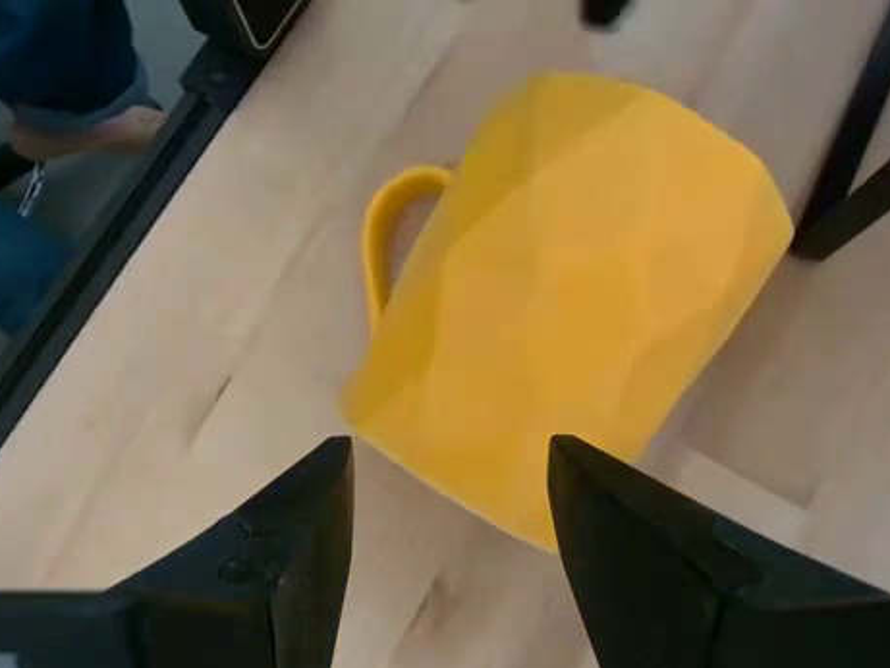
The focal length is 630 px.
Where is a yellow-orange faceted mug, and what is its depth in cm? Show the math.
Pixel: (603, 240)
Endpoints: (404, 466), (673, 100)
Size in pixels = √((673 - 404)² + (466 - 100)²) = 454 px
Actual size ≈ 9.7 cm
Depth = focal length × actual size / size in pixels = 630 × 9.7 / 454 = 13.5 cm
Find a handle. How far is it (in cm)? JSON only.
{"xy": [417, 182], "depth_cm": 21.8}
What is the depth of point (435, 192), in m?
0.222
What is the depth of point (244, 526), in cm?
7.1
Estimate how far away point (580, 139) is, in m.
0.135
